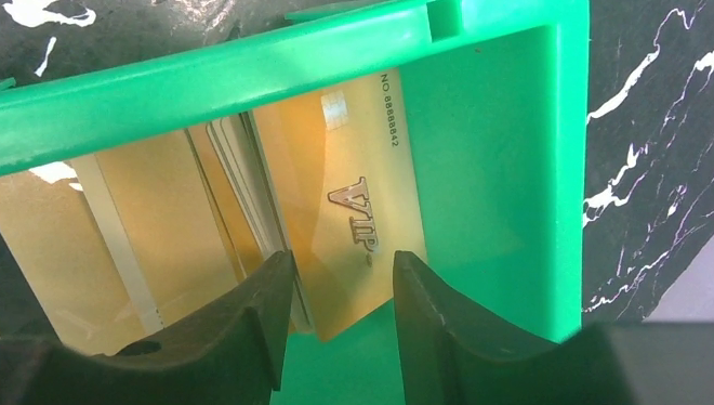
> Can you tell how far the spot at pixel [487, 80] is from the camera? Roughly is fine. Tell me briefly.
In this image, the depth of the spot at pixel [487, 80] is roughly 5 inches.
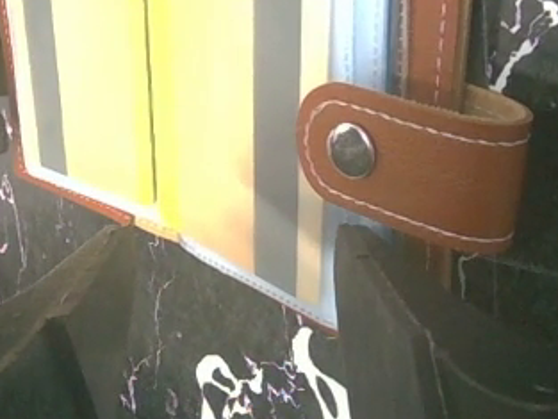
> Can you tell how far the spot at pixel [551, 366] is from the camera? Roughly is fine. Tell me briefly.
In this image, the depth of the spot at pixel [551, 366] is roughly 3 inches.
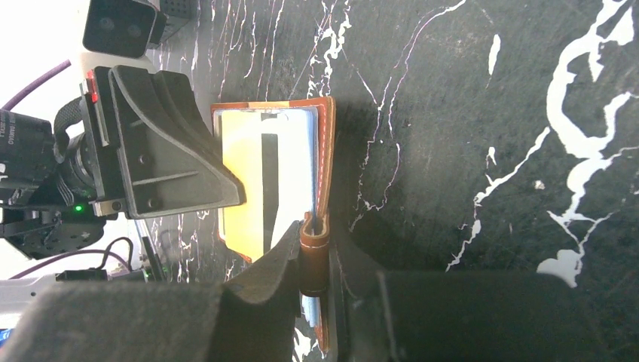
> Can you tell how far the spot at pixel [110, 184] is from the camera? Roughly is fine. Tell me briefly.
In this image, the depth of the spot at pixel [110, 184] is roughly 8 inches.
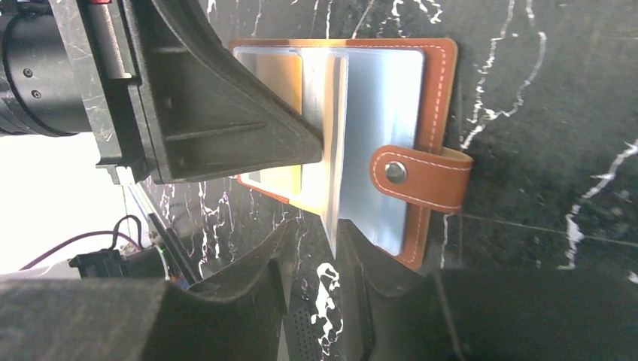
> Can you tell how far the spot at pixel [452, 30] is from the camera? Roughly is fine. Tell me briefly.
In this image, the depth of the spot at pixel [452, 30] is roughly 5 inches.
